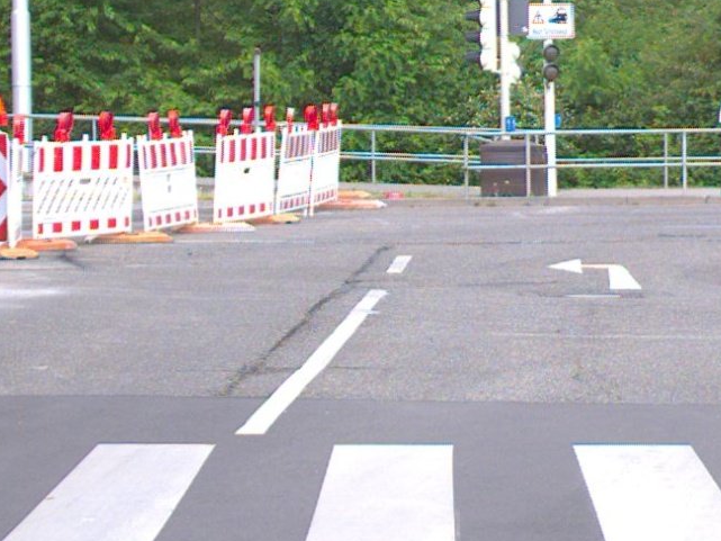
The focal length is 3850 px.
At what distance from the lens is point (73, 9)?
221ft

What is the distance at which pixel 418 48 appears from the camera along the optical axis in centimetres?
6612

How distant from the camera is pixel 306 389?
19458 millimetres

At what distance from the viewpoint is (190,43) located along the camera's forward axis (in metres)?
69.3

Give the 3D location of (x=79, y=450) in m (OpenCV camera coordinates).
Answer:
(-1.19, 0.76, 16.37)

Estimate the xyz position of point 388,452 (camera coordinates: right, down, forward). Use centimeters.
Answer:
(12, 76, 1628)

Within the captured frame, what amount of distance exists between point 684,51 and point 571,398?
47793 mm

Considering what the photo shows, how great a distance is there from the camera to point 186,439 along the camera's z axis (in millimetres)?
16857

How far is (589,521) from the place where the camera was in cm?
1364

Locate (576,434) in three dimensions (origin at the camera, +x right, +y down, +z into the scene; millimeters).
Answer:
(955, 724, 17073)

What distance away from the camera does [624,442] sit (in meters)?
16.9

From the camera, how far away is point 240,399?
62.1ft

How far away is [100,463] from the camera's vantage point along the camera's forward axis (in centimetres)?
1573
